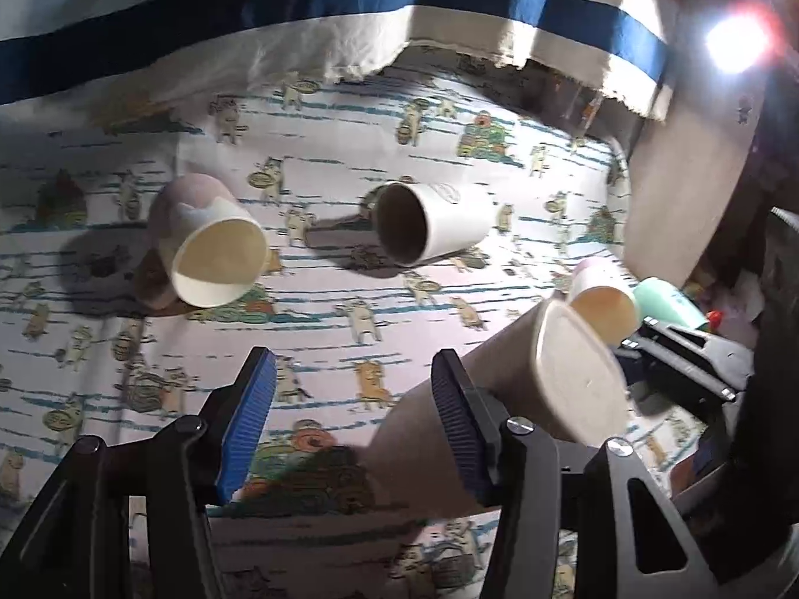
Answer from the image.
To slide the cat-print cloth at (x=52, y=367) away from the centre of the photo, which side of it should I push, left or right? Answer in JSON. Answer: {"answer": "right"}
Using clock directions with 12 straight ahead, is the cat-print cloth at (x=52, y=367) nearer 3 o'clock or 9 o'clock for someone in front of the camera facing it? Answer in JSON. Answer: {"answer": "3 o'clock"}
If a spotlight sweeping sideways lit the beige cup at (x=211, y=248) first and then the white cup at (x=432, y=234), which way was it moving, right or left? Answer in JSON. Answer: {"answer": "right"}
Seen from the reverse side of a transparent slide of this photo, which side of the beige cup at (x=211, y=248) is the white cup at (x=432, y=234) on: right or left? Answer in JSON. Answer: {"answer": "left"}
